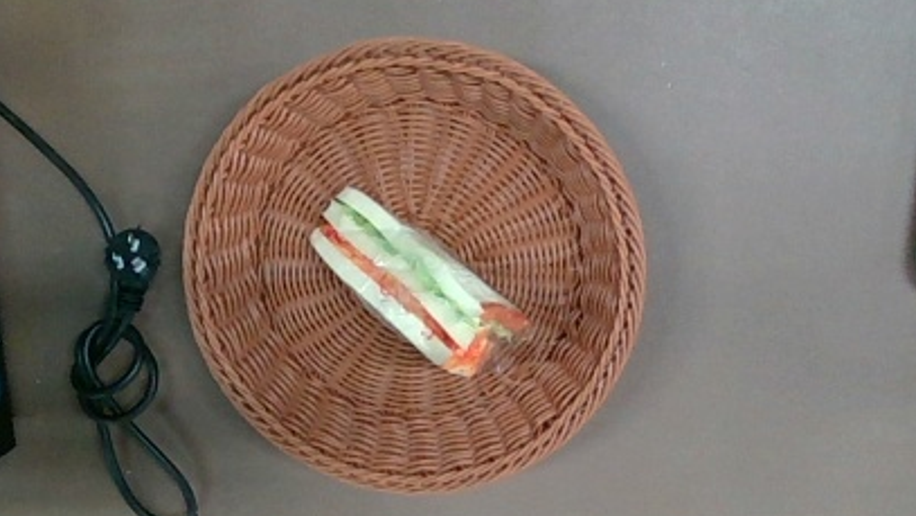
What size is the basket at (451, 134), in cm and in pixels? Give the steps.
Real size ≈ 28.8 cm
Opposite edges: (185, 265), (644, 265)
Size in the image = 644 - 185 = 459 px
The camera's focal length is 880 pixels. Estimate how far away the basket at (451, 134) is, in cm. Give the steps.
Distance = focal length · real size / size in the image = 880 · 28.8 / 459 = 55.2 cm
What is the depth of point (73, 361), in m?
0.626
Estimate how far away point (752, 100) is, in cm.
57.5
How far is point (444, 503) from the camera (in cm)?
65.0
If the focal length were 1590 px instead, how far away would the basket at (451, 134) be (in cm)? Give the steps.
Distance = focal length · real size / size in the image = 1590 · 28.8 / 459 = 99.8 cm
